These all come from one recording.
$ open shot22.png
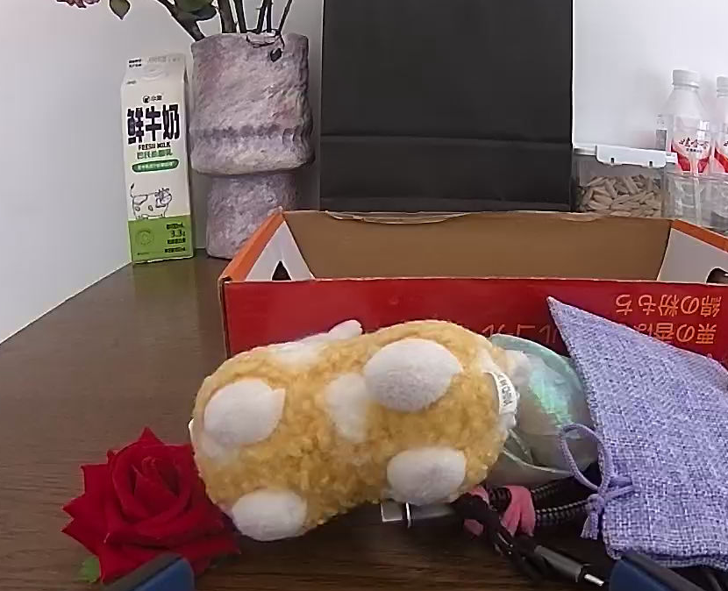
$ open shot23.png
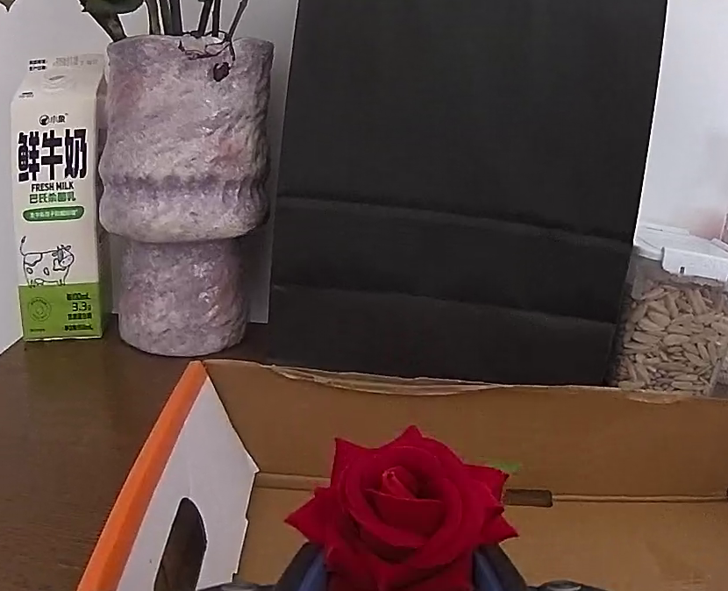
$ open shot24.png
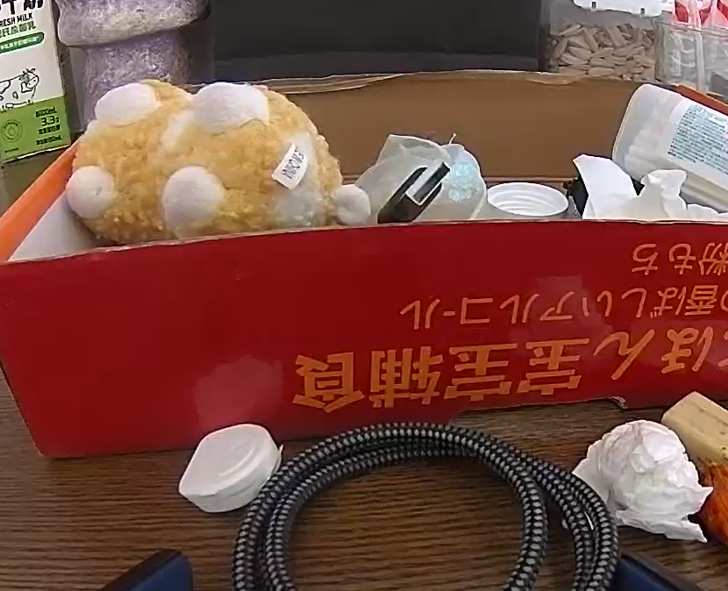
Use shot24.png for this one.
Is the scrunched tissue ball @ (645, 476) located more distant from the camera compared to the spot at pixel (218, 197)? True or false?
false
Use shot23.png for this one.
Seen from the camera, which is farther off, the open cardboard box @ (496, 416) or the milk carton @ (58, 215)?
the milk carton
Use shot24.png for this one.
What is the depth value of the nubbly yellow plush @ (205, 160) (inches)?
7.4 inches
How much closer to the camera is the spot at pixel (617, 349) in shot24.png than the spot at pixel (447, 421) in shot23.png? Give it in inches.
5.6 inches
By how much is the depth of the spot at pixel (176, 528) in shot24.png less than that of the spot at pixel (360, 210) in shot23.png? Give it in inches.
11.2 inches
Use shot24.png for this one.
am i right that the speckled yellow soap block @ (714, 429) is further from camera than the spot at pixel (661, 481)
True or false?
true
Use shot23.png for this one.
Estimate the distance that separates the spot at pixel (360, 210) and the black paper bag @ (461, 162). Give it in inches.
3.0 inches
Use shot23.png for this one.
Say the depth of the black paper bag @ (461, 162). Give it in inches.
17.3 inches
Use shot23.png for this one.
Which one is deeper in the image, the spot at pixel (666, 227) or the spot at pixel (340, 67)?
the spot at pixel (666, 227)
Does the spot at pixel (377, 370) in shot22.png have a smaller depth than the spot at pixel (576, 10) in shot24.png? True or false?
true
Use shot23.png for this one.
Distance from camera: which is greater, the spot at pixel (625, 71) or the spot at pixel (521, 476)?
the spot at pixel (625, 71)
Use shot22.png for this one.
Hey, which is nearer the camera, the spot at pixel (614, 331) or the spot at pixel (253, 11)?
the spot at pixel (614, 331)
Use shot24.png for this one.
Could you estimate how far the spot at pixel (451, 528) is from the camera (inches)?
6.4 inches
